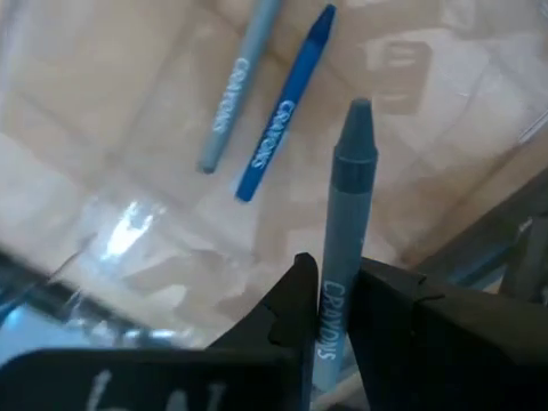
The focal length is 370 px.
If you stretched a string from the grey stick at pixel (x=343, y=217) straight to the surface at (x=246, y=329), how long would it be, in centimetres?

It comes to 3.0 cm.

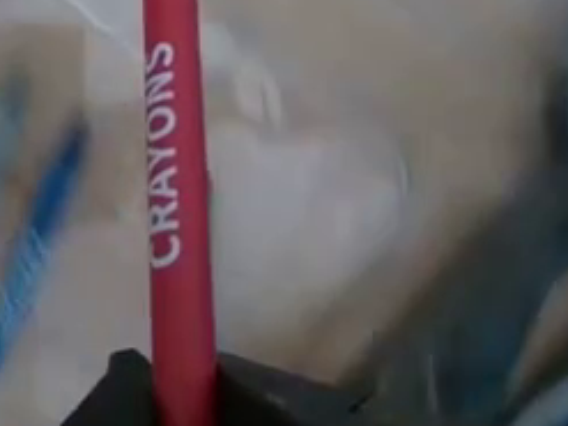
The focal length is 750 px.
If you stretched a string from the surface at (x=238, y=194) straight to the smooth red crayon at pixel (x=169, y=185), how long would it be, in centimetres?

It comes to 13.9 cm.

